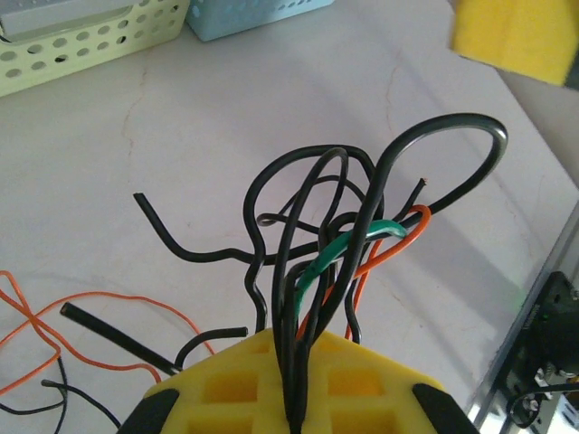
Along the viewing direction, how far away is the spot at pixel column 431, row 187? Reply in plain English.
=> The camera sees the spot at pixel column 431, row 187 at a depth of 393 millimeters.
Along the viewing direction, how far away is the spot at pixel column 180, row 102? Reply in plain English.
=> The camera sees the spot at pixel column 180, row 102 at a depth of 285 millimeters.
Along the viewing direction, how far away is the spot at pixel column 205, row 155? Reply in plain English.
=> The camera sees the spot at pixel column 205, row 155 at a depth of 281 millimeters.
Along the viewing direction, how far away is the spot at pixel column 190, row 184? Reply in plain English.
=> The camera sees the spot at pixel column 190, row 184 at a depth of 267 millimeters.
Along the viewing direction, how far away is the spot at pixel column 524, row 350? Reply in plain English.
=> The camera sees the spot at pixel column 524, row 350 at a depth of 368 millimeters.
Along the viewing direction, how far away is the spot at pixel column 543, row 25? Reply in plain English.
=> The camera sees the spot at pixel column 543, row 25 at a depth of 108 millimeters.
